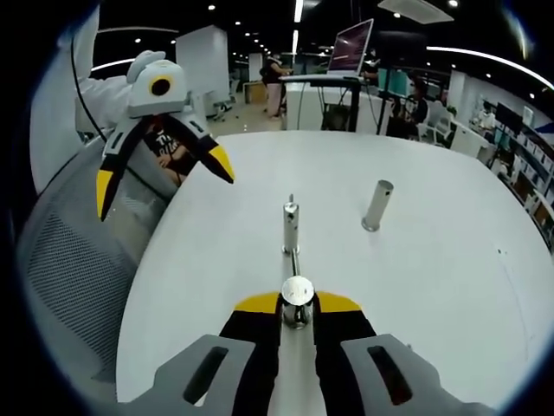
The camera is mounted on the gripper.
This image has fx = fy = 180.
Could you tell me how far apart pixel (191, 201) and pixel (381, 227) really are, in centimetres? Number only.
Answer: 28.3
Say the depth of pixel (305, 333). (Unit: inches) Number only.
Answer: 5.2
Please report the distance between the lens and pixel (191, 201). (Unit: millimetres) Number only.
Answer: 266
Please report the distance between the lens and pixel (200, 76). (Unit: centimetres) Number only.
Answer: 269.6
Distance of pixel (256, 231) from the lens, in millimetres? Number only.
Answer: 220
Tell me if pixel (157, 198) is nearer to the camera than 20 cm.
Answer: no
